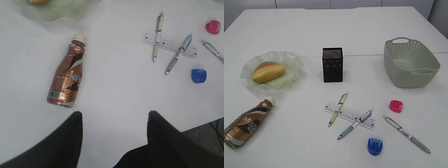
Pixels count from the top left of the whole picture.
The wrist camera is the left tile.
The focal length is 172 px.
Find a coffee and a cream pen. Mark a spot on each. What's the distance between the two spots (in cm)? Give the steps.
Coffee: at (69, 76), depth ~ 35.6 cm
Cream pen: at (157, 36), depth ~ 47.1 cm
Difference in the image plane ~ 23.9 cm
Depth difference = 47.1 - 35.6 = 11.5 cm
Distance = sqrt(difference in the image plane**2 + depth difference**2) = sqrt(23.9**2 + 11.5**2) = 26.5 cm
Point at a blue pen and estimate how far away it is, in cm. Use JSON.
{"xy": [177, 53], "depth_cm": 48.3}
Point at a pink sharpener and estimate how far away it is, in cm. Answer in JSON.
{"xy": [213, 26], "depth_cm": 50.2}
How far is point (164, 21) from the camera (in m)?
0.491
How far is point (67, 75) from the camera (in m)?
0.355
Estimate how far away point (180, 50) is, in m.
0.478
